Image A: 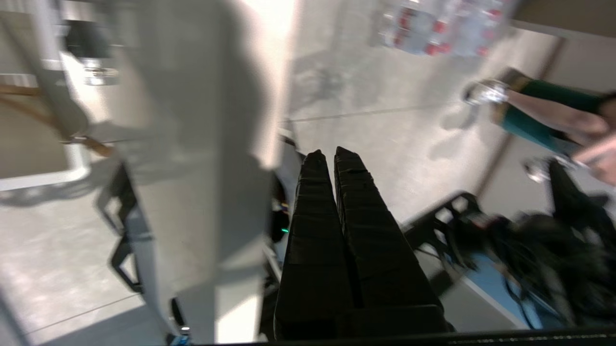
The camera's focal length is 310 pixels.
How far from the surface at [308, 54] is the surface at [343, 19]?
approx. 16.6 cm
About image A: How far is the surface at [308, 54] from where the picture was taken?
approx. 100.9 cm
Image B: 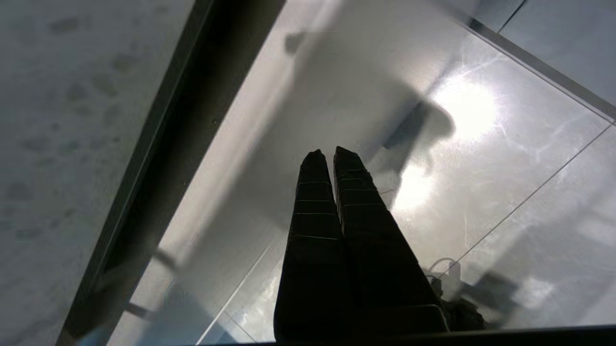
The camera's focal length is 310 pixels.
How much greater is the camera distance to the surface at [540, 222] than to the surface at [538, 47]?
approx. 21.8 cm
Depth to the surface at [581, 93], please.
approx. 66.2 cm
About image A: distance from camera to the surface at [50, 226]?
approx. 83.4 cm
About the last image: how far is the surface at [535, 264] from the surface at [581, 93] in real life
approx. 41.0 cm
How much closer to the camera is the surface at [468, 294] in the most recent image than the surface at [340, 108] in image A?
36.7 cm
